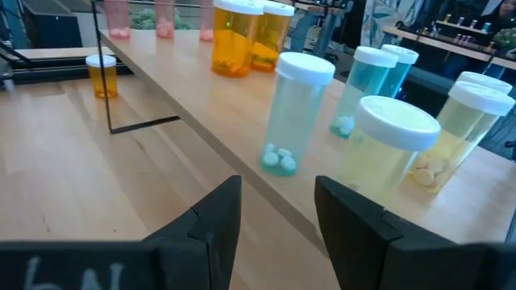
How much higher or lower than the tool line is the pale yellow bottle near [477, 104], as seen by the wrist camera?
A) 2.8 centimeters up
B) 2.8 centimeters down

A) 2.8 centimeters up

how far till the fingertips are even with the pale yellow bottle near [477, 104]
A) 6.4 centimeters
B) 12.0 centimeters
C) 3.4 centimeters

C) 3.4 centimeters

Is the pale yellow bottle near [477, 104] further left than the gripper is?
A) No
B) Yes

A) No

